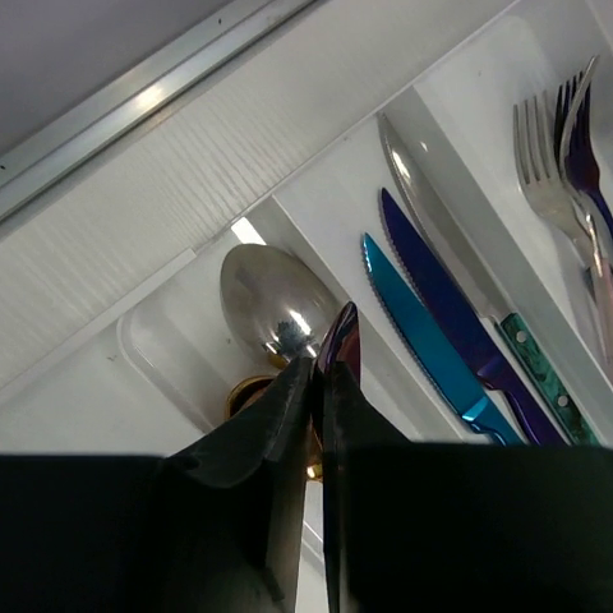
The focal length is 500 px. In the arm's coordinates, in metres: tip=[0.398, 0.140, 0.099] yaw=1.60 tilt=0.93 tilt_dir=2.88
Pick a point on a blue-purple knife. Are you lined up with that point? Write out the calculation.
Blue-purple knife: at (442, 287)
Going straight down, the gripper lands at: (261, 353)
Error right in the picture ~ 0.090 m
Error up in the picture ~ 0.029 m
Picture right, in the arm's axes = (cos(yaw), sin(yaw)) = (cos(1.60), sin(1.60)) = (-0.029, 1.000)
Picture up, in the arm's axes = (-sin(yaw), cos(yaw)) = (-1.000, -0.029)
Move = error right * picture right + error up * picture up = 0.090 * (-0.029, 1.000) + 0.029 * (-1.000, -0.029) = (-0.032, 0.089) m
New position = tip + move = (0.398, 0.140) + (-0.032, 0.089) = (0.366, 0.229) m
Length of the move = sqrt((-0.032)**2 + 0.089**2) = 0.095 m
Lined up (within 0.02 m)? 0.095 >= 0.02, so no
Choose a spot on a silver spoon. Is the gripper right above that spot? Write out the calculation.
Silver spoon: at (266, 296)
Going straight down, the gripper lands at: (261, 353)
Error right in the picture ~ 0.002 m
Error up in the picture ~ 0.024 m
Picture right, in the arm's axes = (cos(yaw), sin(yaw)) = (cos(1.60), sin(1.60)) = (-0.029, 1.000)
Picture up, in the arm's axes = (-sin(yaw), cos(yaw)) = (-1.000, -0.029)
Move = error right * picture right + error up * picture up = 0.002 * (-0.029, 1.000) + 0.024 * (-1.000, -0.029) = (-0.024, 0.001) m
New position = tip + move = (0.398, 0.140) + (-0.024, 0.001) = (0.374, 0.141) m
Length of the move = sqrt((-0.024)**2 + 0.001**2) = 0.024 m
Lined up (within 0.02 m)? 0.024 >= 0.02, so no
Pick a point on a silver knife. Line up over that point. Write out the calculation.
Silver knife: at (423, 204)
Going straight down, the gripper lands at: (261, 353)
Error right in the picture ~ 0.078 m
Error up in the picture ~ 0.070 m
Picture right, in the arm's axes = (cos(yaw), sin(yaw)) = (cos(1.60), sin(1.60)) = (-0.029, 1.000)
Picture up, in the arm's axes = (-sin(yaw), cos(yaw)) = (-1.000, -0.029)
Move = error right * picture right + error up * picture up = 0.078 * (-0.029, 1.000) + 0.070 * (-1.000, -0.029) = (-0.072, 0.076) m
New position = tip + move = (0.398, 0.140) + (-0.072, 0.076) = (0.326, 0.216) m
Length of the move = sqrt((-0.072)**2 + 0.076**2) = 0.105 m
Lined up before the move (within 0.02 m)? 0.105 >= 0.02, so no
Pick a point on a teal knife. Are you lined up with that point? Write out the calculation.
Teal knife: at (429, 339)
Going straight down, the gripper lands at: (261, 353)
Error right in the picture ~ 0.082 m
Error up in the picture ~ 0.005 m
Picture right, in the arm's axes = (cos(yaw), sin(yaw)) = (cos(1.60), sin(1.60)) = (-0.029, 1.000)
Picture up, in the arm's axes = (-sin(yaw), cos(yaw)) = (-1.000, -0.029)
Move = error right * picture right + error up * picture up = 0.082 * (-0.029, 1.000) + 0.005 * (-1.000, -0.029) = (-0.007, 0.082) m
New position = tip + move = (0.398, 0.140) + (-0.007, 0.082) = (0.391, 0.222) m
Length of the move = sqrt((-0.007)**2 + 0.082**2) = 0.082 m
Lined up (within 0.02 m)? 0.082 >= 0.02, so no
